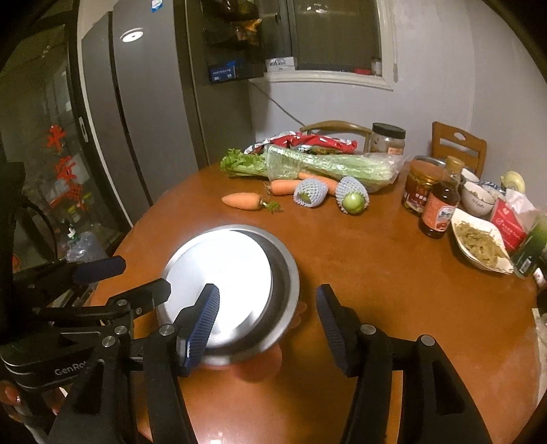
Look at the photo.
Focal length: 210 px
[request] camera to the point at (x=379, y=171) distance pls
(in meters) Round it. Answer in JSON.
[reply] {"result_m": 0.38}
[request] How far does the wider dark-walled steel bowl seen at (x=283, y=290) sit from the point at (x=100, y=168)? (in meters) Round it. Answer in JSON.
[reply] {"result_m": 1.73}
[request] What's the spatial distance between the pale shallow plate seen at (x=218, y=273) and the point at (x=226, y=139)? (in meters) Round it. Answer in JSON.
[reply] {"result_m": 1.08}
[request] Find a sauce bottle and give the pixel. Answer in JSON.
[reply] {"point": [440, 208]}
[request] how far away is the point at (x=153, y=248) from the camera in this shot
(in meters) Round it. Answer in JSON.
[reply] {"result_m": 0.34}
